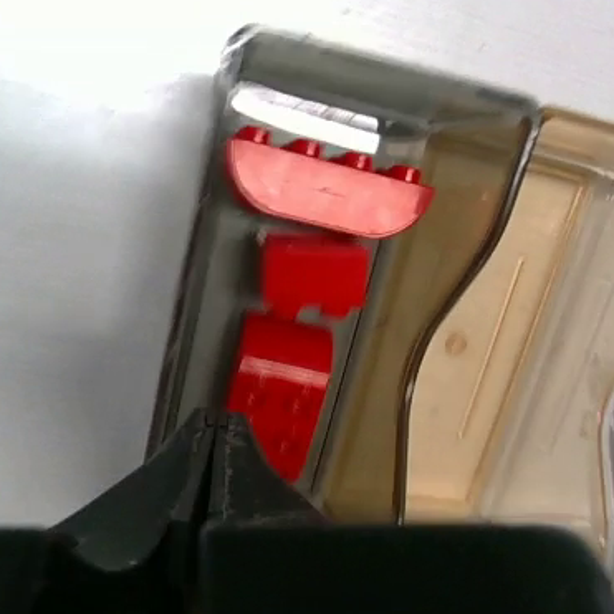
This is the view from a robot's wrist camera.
### how far is the hand from the red lego located at (292, 184) at the finger tips
I need it in inches.
about 3.2 in

